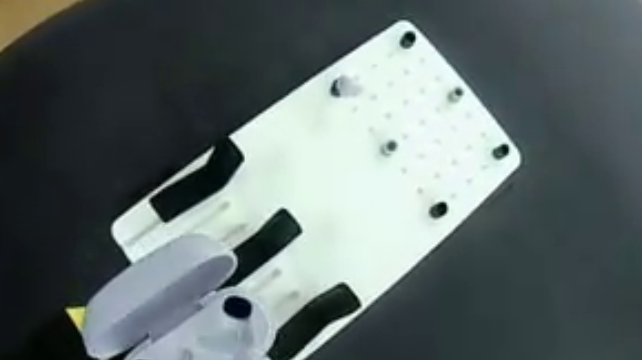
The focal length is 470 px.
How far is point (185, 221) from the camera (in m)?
0.326
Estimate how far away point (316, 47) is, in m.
0.363
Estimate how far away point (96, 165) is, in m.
0.334
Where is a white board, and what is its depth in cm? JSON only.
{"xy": [365, 198], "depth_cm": 34.0}
